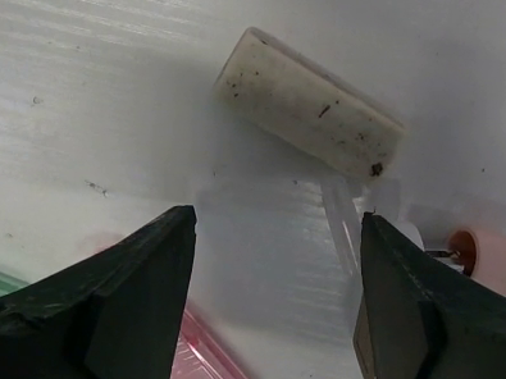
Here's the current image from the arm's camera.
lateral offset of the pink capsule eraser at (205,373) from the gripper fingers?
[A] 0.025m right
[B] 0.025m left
[B]
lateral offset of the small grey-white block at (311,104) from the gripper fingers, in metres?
0.011m right.
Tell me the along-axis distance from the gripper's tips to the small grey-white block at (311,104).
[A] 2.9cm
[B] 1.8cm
[B]
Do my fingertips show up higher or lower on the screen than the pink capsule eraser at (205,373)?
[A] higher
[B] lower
[A]
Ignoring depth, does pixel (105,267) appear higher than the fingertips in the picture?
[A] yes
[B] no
[B]
